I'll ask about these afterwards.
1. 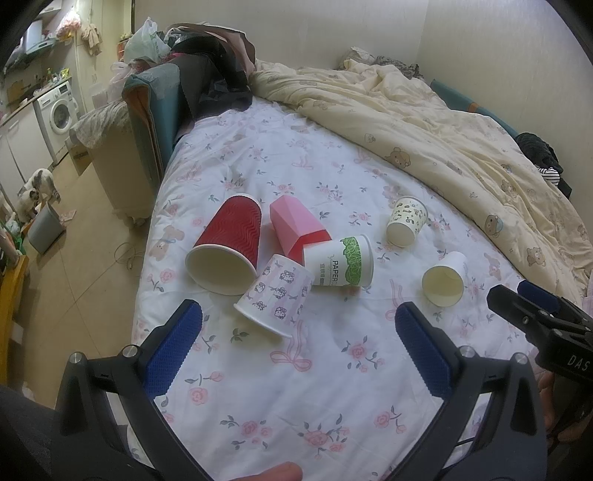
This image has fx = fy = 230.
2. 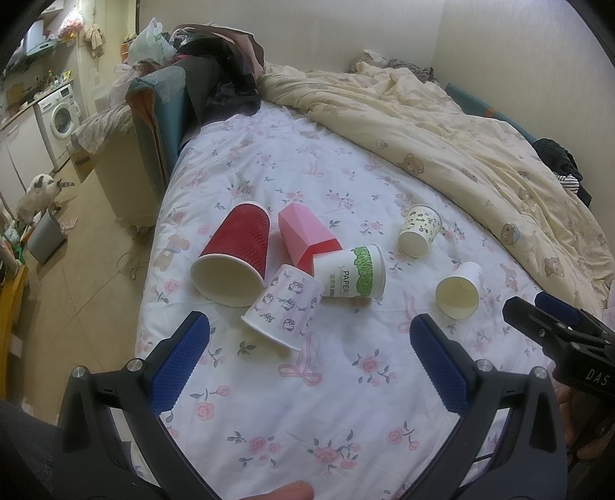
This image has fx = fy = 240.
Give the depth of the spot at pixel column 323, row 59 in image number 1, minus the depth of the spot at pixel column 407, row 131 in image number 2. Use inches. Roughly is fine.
26 in
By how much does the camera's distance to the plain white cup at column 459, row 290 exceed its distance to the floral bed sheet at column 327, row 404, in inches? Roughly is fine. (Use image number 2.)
about 3 in
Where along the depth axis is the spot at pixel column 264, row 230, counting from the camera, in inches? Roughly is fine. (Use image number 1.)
about 14 in
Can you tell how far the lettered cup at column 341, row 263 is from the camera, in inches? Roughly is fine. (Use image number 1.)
about 11 in
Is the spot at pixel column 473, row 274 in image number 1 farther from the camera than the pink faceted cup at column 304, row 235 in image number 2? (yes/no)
yes
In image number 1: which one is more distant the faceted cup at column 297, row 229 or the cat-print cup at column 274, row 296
the faceted cup
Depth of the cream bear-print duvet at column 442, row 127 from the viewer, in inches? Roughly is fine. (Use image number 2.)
about 28 in
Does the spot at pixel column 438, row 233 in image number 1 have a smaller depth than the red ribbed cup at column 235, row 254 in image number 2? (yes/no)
no
